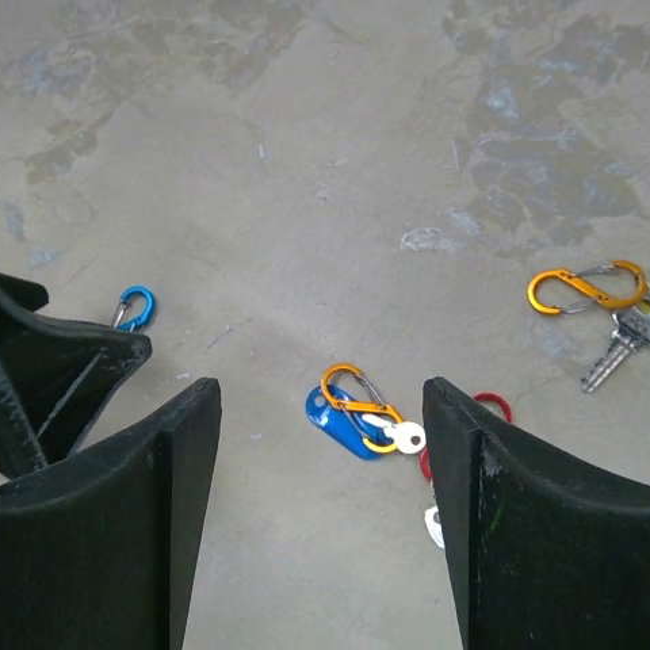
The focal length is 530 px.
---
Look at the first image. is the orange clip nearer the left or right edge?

right

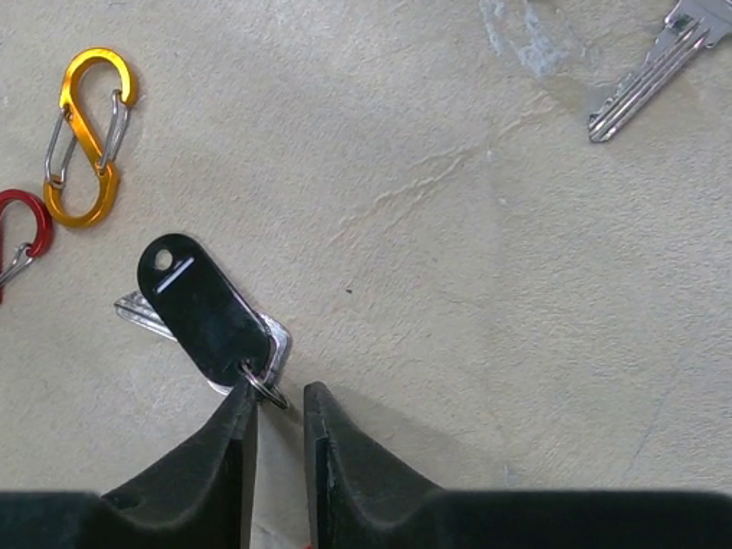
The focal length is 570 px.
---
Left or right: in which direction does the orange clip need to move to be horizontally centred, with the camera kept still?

right

